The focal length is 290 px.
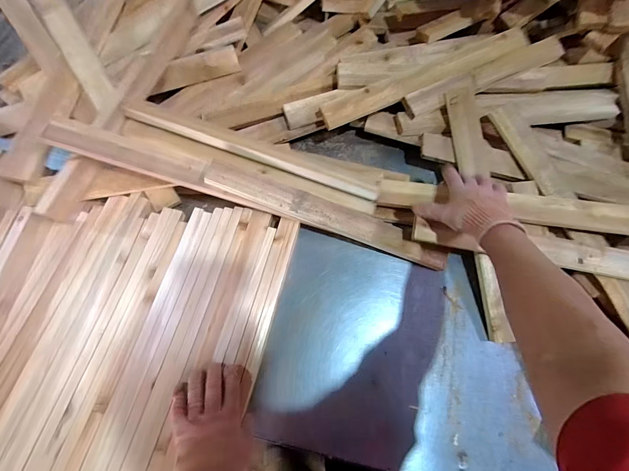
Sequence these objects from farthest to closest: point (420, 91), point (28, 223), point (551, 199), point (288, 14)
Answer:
1. point (288, 14)
2. point (420, 91)
3. point (551, 199)
4. point (28, 223)

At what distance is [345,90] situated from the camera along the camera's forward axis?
0.61 m

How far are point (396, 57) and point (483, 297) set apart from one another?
22.32 inches

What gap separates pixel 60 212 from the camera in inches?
19.91

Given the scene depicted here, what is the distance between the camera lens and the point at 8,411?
448 millimetres

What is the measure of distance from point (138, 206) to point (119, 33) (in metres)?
0.42

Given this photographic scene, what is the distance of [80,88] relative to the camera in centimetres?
57.8

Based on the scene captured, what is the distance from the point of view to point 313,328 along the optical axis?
1.788ft

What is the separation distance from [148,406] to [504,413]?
1.981ft

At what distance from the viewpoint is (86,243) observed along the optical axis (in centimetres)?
53.8

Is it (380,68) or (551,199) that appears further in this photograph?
(380,68)

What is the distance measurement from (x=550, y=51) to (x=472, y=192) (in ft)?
1.75

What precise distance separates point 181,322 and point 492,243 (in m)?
0.51

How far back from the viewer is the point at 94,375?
1.522ft

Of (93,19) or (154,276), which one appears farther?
(93,19)

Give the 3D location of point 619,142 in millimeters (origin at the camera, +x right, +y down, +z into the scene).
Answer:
(727, -222, 694)

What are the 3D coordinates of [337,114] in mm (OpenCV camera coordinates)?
(46, -246, 593)

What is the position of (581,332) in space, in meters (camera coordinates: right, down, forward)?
(0.246, 0.089, 0.268)

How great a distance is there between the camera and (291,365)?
52.6 centimetres

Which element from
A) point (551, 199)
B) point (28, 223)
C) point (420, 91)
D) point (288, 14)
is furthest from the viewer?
point (288, 14)

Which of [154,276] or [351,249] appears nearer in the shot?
[154,276]

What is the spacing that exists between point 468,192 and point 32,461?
30.88 inches

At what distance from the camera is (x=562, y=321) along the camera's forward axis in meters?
0.29
